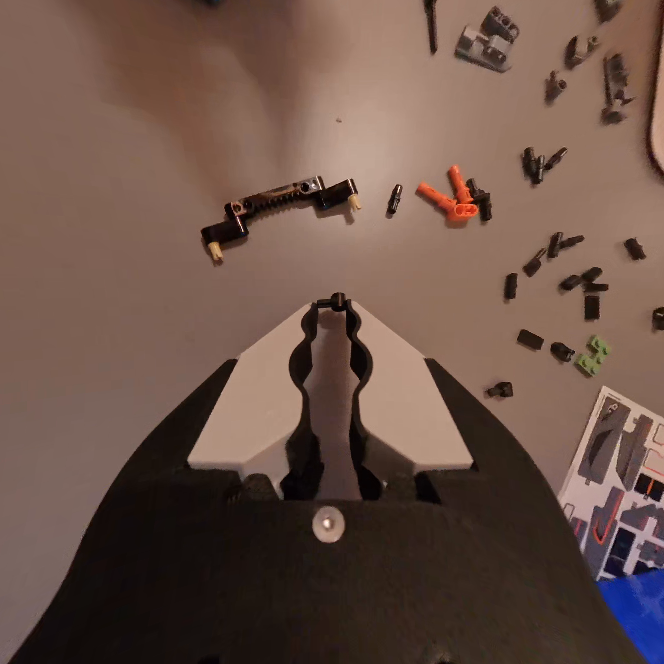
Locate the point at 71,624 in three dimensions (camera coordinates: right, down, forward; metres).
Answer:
(-0.038, 0.043, 0.041)

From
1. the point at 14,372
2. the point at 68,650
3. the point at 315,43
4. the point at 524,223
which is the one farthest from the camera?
the point at 524,223

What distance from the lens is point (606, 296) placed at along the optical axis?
190 millimetres

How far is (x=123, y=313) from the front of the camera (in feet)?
0.472

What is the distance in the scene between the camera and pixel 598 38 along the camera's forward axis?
0.182 m

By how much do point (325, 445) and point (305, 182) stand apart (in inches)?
5.79

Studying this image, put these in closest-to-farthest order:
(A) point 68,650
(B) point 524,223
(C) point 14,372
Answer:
(A) point 68,650 < (C) point 14,372 < (B) point 524,223

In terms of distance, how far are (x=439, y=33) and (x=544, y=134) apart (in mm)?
92

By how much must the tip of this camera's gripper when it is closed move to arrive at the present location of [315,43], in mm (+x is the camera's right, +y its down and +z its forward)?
(-10, -150, 7)

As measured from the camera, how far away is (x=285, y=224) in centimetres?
15.7

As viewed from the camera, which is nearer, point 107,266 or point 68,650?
point 68,650

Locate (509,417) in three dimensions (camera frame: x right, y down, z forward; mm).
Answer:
(114, 55, 179)

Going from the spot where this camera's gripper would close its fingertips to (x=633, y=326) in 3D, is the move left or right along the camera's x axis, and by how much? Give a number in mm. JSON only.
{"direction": "right", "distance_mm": 209}

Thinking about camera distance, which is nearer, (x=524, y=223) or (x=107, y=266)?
(x=107, y=266)

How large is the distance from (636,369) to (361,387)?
23.0 cm

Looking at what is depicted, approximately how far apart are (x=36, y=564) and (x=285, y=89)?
27.8 centimetres

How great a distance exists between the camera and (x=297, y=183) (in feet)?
0.493

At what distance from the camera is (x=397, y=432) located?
70mm

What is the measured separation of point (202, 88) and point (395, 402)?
0.189 meters

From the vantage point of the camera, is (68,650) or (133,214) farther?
(133,214)

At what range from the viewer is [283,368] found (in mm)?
90

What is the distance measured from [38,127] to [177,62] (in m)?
0.076

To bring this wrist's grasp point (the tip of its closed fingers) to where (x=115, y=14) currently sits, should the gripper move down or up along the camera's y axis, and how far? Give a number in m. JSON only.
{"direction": "up", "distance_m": 0.148}

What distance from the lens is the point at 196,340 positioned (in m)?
0.149

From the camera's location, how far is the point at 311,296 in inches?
6.27

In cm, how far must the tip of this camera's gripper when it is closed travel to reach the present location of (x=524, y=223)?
13.9

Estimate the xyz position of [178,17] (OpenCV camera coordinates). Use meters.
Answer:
(-0.081, -0.167, 0.148)
